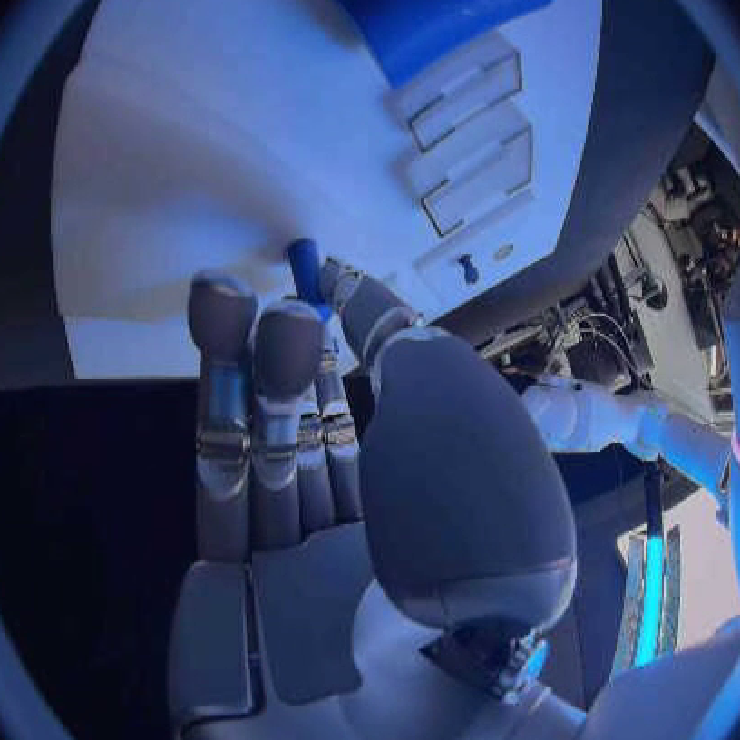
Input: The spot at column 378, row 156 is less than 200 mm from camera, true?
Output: Yes.
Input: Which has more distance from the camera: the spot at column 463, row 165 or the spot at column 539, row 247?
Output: spot at column 539, row 247
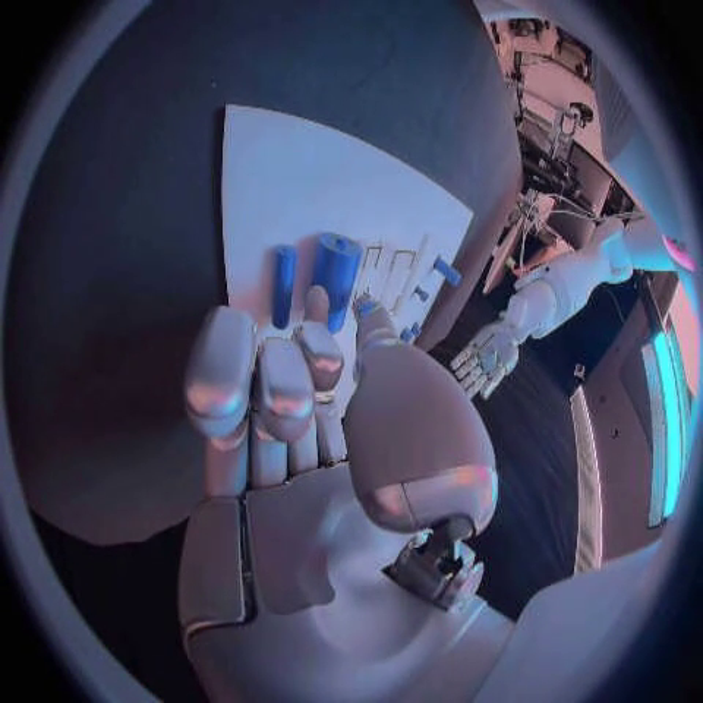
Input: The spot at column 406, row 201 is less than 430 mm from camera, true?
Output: Yes.
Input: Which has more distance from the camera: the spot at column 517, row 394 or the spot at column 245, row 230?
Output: spot at column 517, row 394
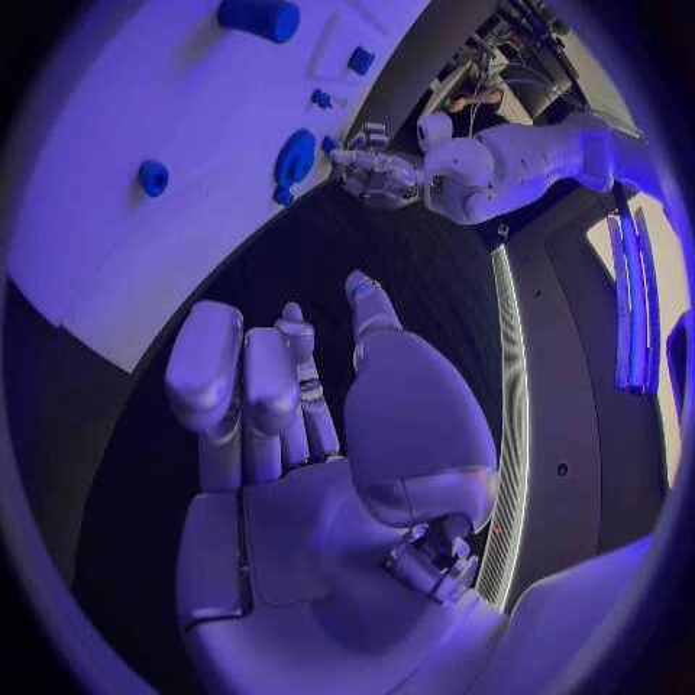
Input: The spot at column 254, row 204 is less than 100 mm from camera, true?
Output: No.
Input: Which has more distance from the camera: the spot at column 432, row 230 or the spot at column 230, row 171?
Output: spot at column 432, row 230
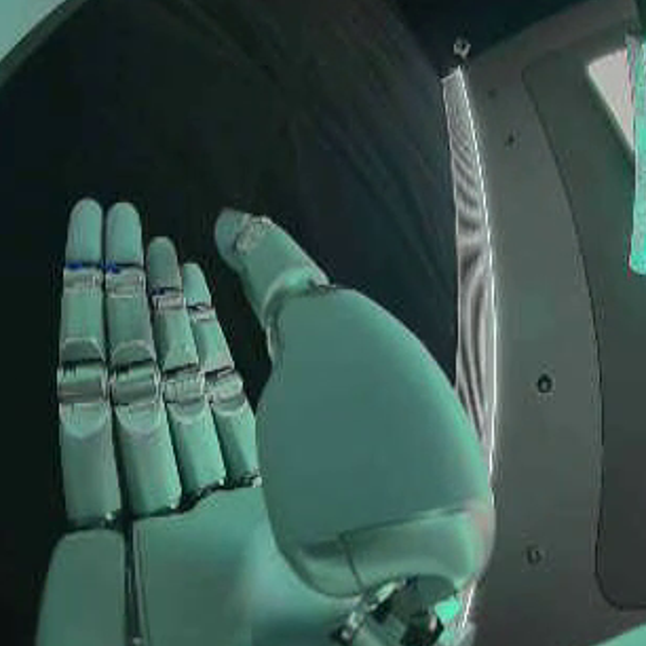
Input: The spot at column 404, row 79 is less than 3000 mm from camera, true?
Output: Yes.
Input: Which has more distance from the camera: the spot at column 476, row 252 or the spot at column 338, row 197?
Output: spot at column 476, row 252
